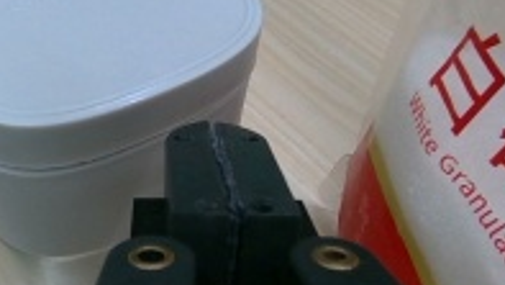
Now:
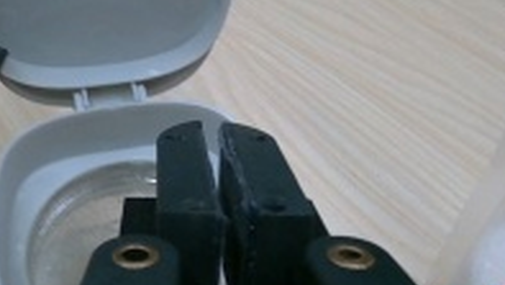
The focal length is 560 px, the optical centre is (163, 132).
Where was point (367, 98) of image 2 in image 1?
out of view
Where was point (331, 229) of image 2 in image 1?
[281, 99]
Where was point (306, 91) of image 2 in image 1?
out of view
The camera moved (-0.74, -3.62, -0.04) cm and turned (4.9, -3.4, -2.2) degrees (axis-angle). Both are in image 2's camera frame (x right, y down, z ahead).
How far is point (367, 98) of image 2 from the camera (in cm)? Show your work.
In image 1: out of view, so can't triangulate
Estimated depth: about 32.3 cm
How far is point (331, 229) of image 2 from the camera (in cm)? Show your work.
In image 1: (281, 99)
Lens distortion: small
Without the rotation = (281, 99) rotated by (-4.9, 3.4, 2.2) degrees = (316, 152)
Disparity in y = 152 - 229 = -77 px
Pixels from centre = 152 - 132 = 20 px
Depth = (focal length * move down - pixels from centre * move ahead) / disparity = (560 * (-3.62) - 20 * (-0.04)) / (-77) = (-2027.2 - (-0.8)) / (-77) = -2026.4 / (-77) = 26.3 cm
